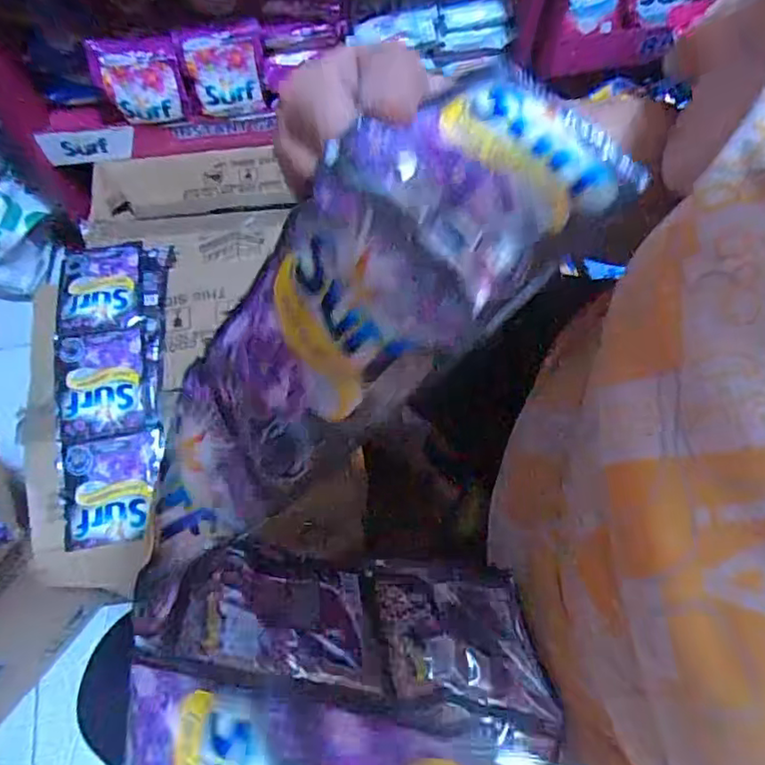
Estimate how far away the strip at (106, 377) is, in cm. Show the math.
Endpoints: (116, 245), (100, 545)
Actual span: about 30.2 cm
Apparent span = sqrt((116 - 100)^2 + (545 - 245)^2) = 300 px
Focal length: about 610 px
Depth = focal length * actual span / apparent span = 610 * 30.2 / 300 = 61.4 cm
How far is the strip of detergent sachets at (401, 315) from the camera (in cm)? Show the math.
Endpoints: (146, 573), (637, 162)
Actual span: about 25.1 cm
Apparent span = sqrt((637 - 146)^2 + (573 - 162)^2) = 640 px
Depth = focal length * actual span / apparent span = 610 * 25.1 / 640 = 23.9 cm
